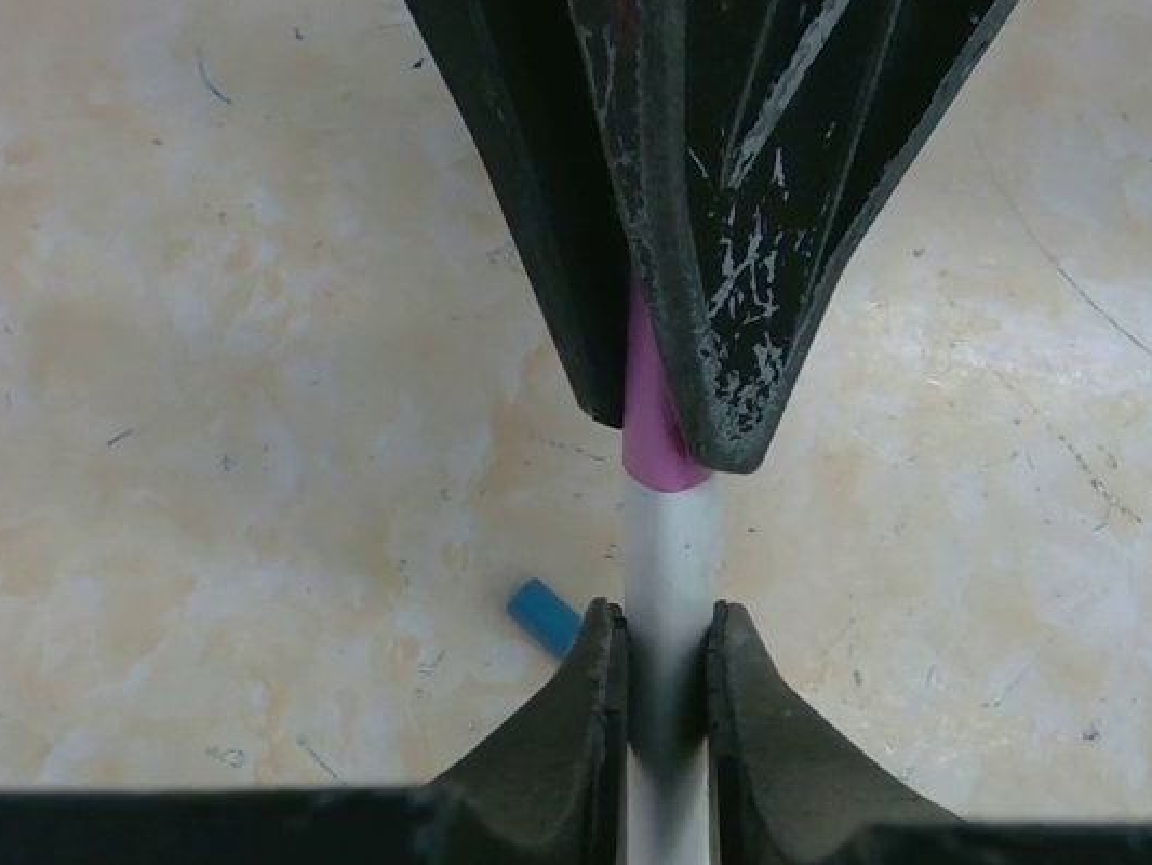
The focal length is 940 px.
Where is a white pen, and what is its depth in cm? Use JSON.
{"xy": [668, 556], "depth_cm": 12.2}
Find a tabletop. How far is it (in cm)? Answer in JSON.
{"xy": [176, 314], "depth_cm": 25.5}
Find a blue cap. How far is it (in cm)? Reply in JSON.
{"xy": [545, 617], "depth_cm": 24.2}
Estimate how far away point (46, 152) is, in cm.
25.8
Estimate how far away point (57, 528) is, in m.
0.25
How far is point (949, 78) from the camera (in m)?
0.10
